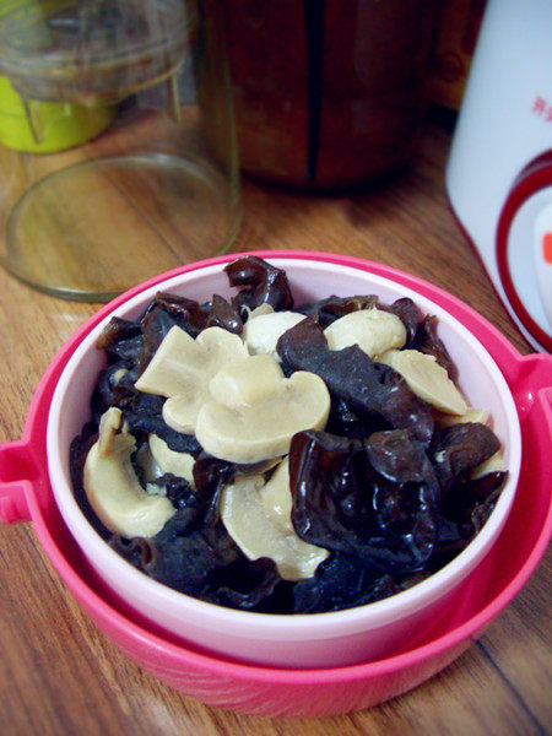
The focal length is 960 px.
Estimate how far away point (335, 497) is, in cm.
25.7
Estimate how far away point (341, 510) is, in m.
0.26
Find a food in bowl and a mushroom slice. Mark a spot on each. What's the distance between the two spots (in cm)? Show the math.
Food in bowl: pixel (285, 448), depth ≈ 26.0 cm
Mushroom slice: pixel (259, 410), depth ≈ 26.5 cm
Difference across the image ≈ 1.2 cm
Depth difference = 26.5 - 26.0 = 0.5 cm
Total distance = sqrt(difference across the image^2 + depth difference^2) = sqrt(1.2^2 + 0.5^2) = 1.3 cm
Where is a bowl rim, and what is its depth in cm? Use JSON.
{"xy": [271, 620], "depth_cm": 22.9}
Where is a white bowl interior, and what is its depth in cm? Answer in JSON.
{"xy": [260, 626], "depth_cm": 22.9}
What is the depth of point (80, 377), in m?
0.29
